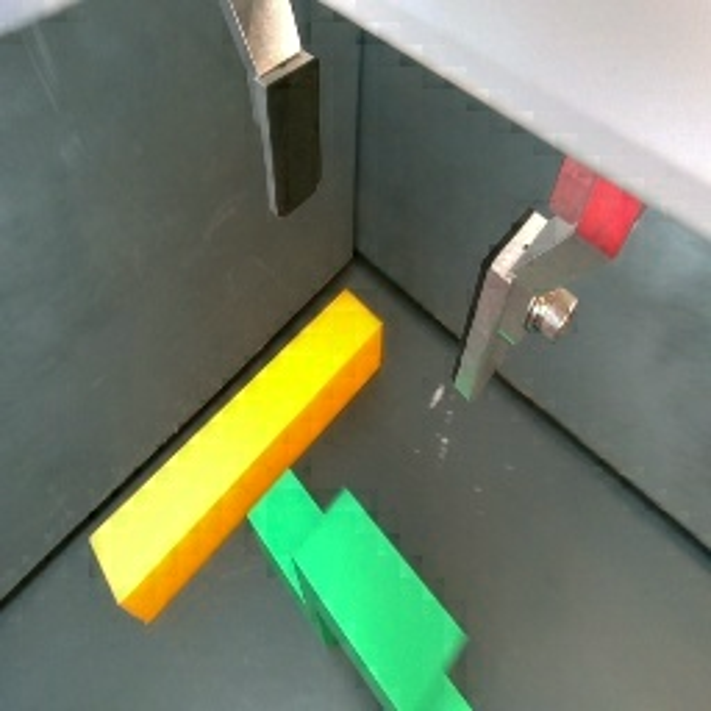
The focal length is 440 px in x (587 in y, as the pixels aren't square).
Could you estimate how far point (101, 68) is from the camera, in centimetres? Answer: 26.6 centimetres
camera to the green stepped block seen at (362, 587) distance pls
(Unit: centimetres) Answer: 16.2 centimetres
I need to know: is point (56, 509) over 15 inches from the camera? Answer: no
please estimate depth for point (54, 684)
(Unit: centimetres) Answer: 24.0 centimetres
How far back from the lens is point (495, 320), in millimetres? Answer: 114 millimetres
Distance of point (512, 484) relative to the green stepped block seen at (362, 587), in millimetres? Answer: 160 millimetres
